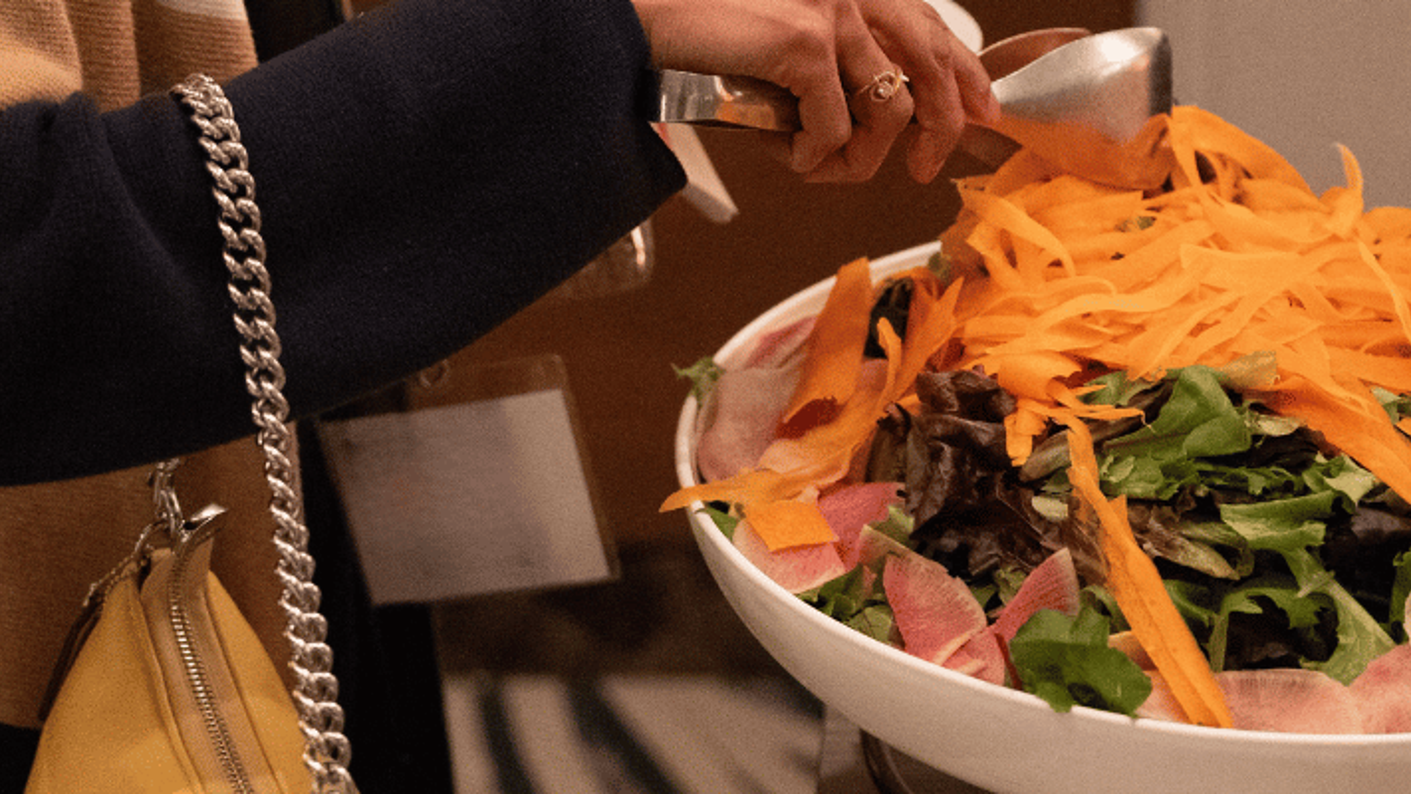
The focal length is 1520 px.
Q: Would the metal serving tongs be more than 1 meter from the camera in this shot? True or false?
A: False
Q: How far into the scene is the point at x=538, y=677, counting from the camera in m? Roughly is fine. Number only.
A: 0.61
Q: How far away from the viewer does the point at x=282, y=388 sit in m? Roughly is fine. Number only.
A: 0.38
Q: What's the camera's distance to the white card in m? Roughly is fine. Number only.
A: 0.59
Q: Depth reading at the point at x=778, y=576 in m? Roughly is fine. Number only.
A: 0.41
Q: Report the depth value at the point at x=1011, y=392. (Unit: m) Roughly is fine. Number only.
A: 0.44
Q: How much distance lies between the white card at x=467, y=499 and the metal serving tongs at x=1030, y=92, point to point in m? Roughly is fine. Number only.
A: 0.27
